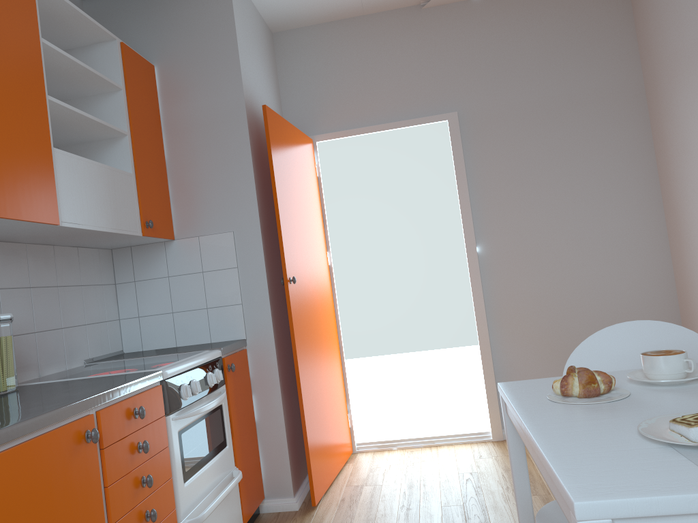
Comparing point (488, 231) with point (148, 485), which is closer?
point (148, 485)

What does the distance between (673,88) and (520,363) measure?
5.81 feet

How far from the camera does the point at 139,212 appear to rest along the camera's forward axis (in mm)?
2787

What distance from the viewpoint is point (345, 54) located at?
3.95 metres

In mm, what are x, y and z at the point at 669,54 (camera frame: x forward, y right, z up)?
(3266, 1828, 1082)

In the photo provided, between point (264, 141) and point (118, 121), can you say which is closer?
point (118, 121)

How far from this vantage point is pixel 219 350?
2.68 metres

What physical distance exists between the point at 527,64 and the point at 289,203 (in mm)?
1799

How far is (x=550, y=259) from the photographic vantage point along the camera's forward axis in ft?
12.2

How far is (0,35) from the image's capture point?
1.96 meters

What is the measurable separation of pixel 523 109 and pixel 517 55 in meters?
0.34

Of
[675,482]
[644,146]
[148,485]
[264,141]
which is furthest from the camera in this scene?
[644,146]

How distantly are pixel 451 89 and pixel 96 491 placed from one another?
3.12 meters

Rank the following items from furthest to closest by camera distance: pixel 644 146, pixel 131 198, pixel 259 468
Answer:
pixel 644 146, pixel 259 468, pixel 131 198

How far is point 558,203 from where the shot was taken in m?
3.71

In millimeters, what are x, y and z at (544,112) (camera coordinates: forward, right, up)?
(3738, 1320, 884)

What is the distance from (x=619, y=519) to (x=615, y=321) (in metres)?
3.19

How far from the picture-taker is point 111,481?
1682mm

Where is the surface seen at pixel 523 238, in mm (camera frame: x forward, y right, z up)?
(3738, 1190, 100)

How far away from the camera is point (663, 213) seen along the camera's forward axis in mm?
3617

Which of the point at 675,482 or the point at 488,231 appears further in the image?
the point at 488,231

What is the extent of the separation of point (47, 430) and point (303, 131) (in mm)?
2848

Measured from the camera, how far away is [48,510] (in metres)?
1.41
